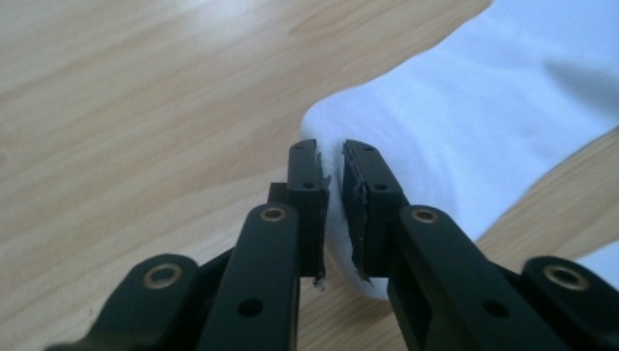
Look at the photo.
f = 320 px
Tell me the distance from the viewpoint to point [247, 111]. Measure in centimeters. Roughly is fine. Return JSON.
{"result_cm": 16}
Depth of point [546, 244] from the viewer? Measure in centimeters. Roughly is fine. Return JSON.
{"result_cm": 13}
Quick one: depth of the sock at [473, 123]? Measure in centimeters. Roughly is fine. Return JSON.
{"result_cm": 14}
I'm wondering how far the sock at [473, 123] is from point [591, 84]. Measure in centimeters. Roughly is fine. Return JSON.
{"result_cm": 6}
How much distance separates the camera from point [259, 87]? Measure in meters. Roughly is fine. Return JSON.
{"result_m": 0.16}
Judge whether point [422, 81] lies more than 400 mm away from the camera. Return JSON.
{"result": false}
